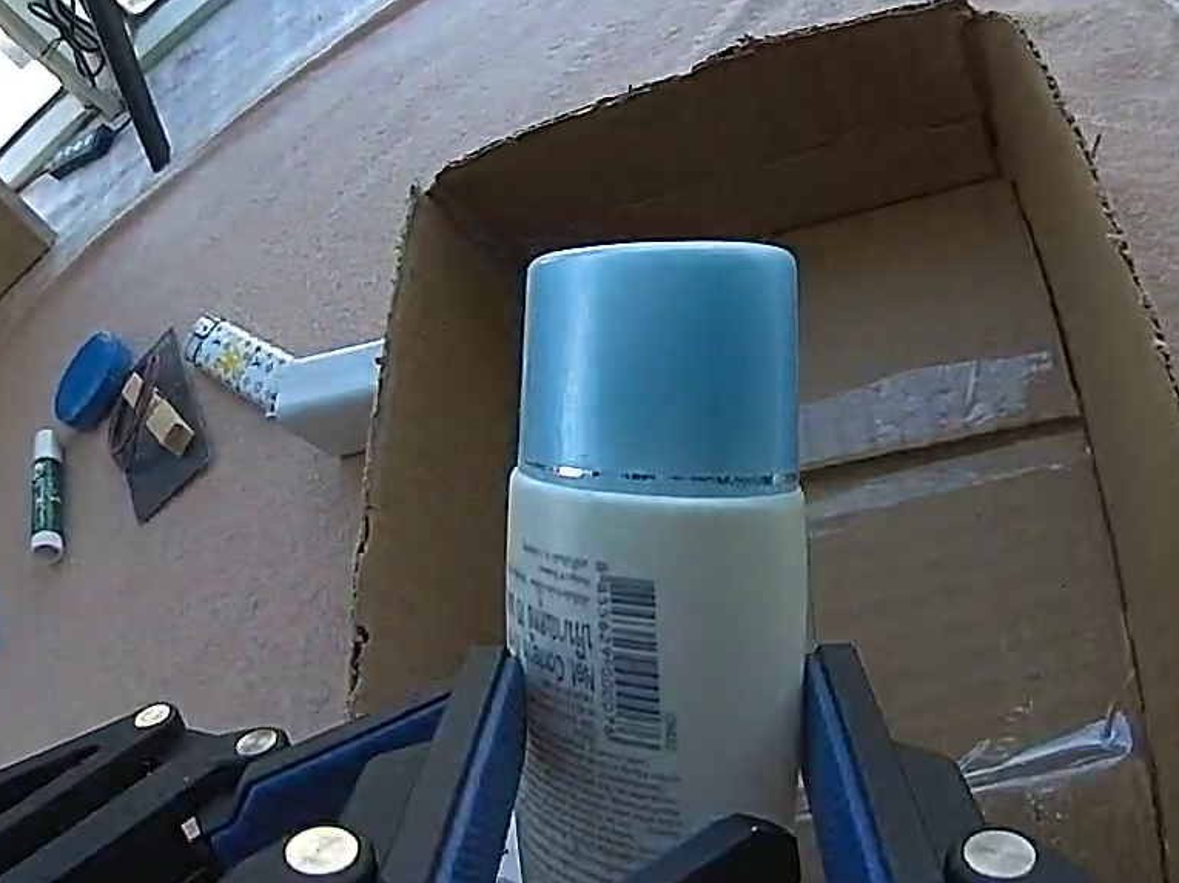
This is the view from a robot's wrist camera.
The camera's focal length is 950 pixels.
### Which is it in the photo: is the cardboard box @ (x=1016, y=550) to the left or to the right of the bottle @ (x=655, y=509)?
Right

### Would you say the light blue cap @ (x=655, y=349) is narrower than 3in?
Yes

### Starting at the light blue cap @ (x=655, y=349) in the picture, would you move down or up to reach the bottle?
Down

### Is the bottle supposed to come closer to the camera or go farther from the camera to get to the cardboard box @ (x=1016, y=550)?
Farther

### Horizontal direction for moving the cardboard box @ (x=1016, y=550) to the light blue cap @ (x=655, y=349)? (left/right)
Left

